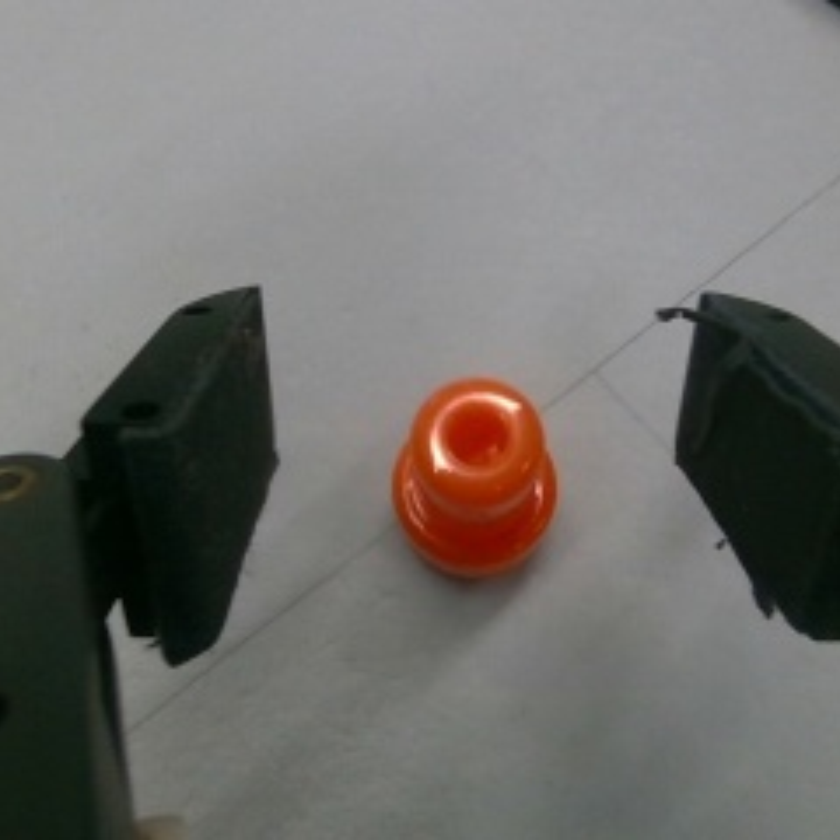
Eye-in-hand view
### What's the distance to the small glossy orange spool from the camera position?
Depth: 99mm.

### Let's figure out how wide the small glossy orange spool is.
25mm or so.

